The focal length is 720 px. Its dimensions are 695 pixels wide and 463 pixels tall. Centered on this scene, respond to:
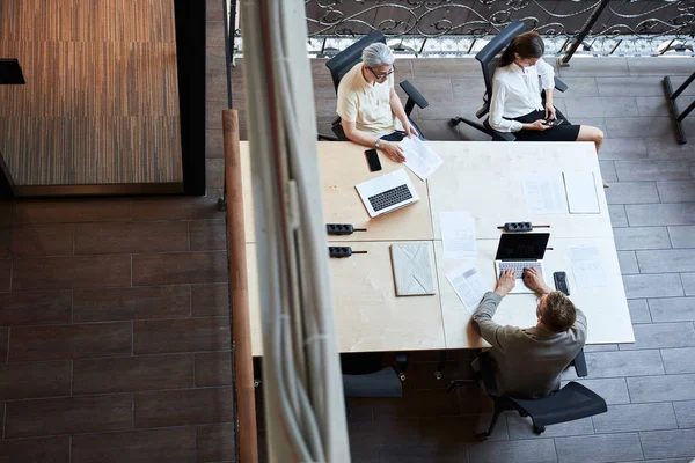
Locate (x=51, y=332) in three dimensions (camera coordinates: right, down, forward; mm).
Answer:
(-1703, 583, 4148)

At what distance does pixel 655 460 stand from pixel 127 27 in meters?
3.98

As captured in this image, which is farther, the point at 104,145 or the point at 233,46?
the point at 233,46

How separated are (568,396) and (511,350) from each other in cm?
44

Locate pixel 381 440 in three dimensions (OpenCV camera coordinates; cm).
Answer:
(20, 122, 421)

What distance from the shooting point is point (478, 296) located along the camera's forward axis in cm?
379

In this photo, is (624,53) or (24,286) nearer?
(24,286)

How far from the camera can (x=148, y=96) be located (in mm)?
4043

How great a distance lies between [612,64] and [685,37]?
2.46ft

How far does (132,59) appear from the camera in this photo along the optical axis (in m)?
4.03

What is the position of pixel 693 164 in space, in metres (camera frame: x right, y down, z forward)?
(2.54, -0.49, 5.30)

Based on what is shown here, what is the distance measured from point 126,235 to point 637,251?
3375 mm

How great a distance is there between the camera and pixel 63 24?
390 centimetres

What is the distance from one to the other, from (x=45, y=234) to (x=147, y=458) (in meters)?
1.48

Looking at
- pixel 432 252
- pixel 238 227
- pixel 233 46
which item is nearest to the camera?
pixel 238 227

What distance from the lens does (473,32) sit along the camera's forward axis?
18.6 feet

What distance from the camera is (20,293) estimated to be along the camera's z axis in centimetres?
420

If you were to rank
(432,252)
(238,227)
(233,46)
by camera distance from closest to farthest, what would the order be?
(238,227)
(432,252)
(233,46)

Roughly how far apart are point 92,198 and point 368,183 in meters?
1.78

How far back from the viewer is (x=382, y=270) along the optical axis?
3787 mm

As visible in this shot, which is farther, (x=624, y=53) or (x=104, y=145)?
(x=624, y=53)

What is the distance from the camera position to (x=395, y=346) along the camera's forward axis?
365cm

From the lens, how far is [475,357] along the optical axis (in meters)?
4.46
